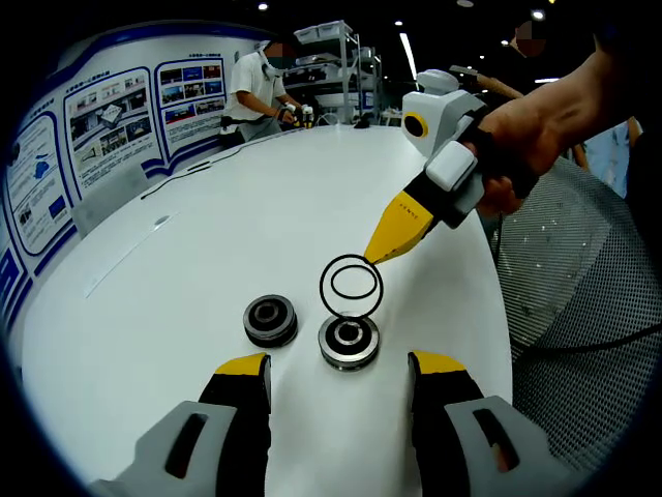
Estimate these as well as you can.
Query: How much distance separates the camera from the point at (331, 258)? Use a full sentence.
Result: In this image, the depth of the point at (331, 258) is roughly 23.9 centimeters.
Query: Out of the point at (397, 338) and the point at (430, 171), which is closer in? Use a full sentence.
Result: Between the point at (397, 338) and the point at (430, 171), the one closer to the camera is the point at (430, 171).
Query: In terms of distance from the camera, does the point at (399, 179) exceed the point at (460, 184)? Return a boolean.
Result: True
Query: Distance from the point at (189, 320) to the point at (397, 338)? Use a full sentence.
Result: Taking depth into account, the point at (397, 338) and the point at (189, 320) are 19.4 centimeters apart.
Query: What is the true 3D distance from the point at (460, 184) to the point at (331, 258)? Use a full sentence.
Result: The 3D distance between the point at (460, 184) and the point at (331, 258) comes to 15.4 centimeters.
Query: Camera-to-point at (189, 320) range? Use a full sentence.
Result: The camera depth at the point at (189, 320) is 17.6 centimeters.
Query: distance camera the point at (371, 260)
Use a full sentence.
Result: The depth of the point at (371, 260) is 13.4 centimeters.
